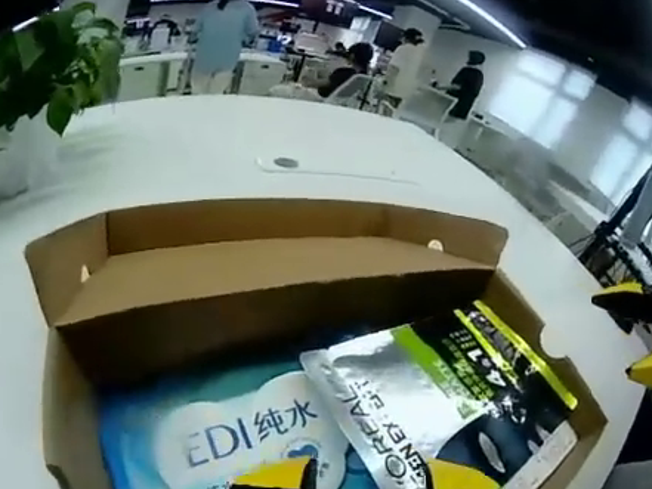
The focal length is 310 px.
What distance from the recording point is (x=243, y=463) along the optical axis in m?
0.12

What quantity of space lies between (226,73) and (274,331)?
277.1cm

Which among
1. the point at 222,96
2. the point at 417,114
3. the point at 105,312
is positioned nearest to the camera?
the point at 105,312

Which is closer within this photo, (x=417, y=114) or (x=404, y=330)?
(x=404, y=330)

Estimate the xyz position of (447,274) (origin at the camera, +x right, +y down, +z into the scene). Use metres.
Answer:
(0.082, 0.018, 0.199)

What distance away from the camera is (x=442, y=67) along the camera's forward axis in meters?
4.57

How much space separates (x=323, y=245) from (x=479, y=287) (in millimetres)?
136

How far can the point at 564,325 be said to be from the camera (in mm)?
352

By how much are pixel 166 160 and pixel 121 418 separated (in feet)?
1.35

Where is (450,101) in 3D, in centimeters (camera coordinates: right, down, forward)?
(100.9, -132.4, 239.3)

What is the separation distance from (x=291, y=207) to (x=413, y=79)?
2671 millimetres

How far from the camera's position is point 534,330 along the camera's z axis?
0.18m

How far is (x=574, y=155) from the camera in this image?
3.24m

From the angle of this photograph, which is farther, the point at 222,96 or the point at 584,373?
the point at 222,96

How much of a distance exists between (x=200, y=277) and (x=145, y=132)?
0.54m

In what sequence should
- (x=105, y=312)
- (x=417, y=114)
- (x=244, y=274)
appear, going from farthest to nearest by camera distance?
(x=417, y=114), (x=244, y=274), (x=105, y=312)

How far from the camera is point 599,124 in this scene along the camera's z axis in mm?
2855

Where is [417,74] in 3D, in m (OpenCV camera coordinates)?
(0.718, -1.548, 2.380)

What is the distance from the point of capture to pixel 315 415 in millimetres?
144

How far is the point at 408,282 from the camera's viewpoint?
185 millimetres

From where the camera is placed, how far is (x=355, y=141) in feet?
2.33

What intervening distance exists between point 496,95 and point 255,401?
217.81 inches

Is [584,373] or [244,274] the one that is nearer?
[244,274]
